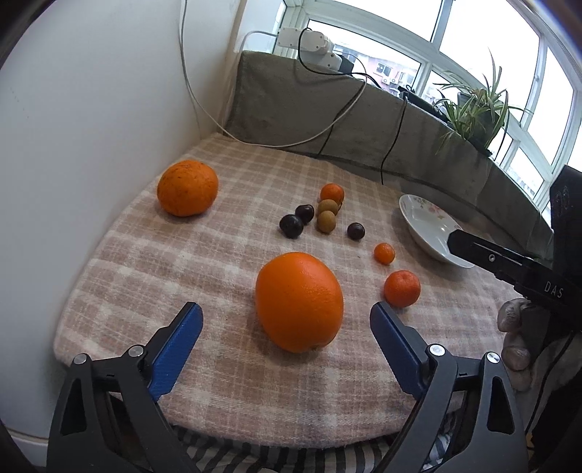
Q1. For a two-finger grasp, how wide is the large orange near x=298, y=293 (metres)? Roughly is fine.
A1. I'd estimate 0.06m.

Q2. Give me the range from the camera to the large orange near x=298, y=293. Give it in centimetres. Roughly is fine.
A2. Looks like 14cm.

